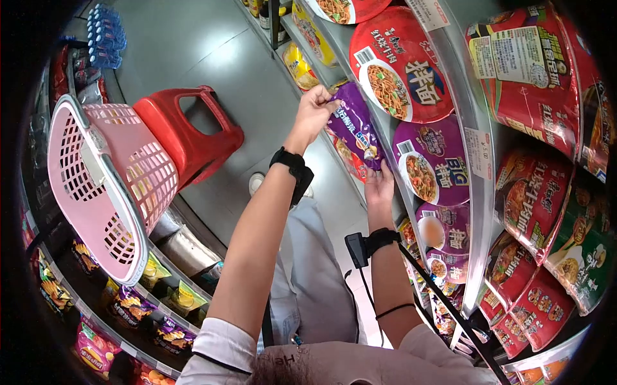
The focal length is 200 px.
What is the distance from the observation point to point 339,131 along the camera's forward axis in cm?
39.9

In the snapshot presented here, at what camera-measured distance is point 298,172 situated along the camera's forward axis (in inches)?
12.06

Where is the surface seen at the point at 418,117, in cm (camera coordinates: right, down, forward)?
(15.7, -11.5, 27.4)

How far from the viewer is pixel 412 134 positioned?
315mm

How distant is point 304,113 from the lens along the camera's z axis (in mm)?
310

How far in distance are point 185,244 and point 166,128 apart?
0.619 meters

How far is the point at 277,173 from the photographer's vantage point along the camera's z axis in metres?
0.266

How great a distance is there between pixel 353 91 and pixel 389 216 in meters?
0.253

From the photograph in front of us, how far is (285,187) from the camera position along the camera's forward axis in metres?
0.269

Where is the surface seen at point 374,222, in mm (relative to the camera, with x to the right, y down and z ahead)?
(111, 69, 389)

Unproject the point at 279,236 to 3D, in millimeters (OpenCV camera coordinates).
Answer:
(-54, 62, 251)

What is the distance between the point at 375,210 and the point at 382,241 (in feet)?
0.218

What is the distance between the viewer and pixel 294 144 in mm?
292

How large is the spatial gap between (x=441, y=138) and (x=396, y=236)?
20.3cm

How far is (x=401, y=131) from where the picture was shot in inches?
13.03

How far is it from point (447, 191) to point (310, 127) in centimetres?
28.0

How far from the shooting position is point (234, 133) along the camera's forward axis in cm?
79.0
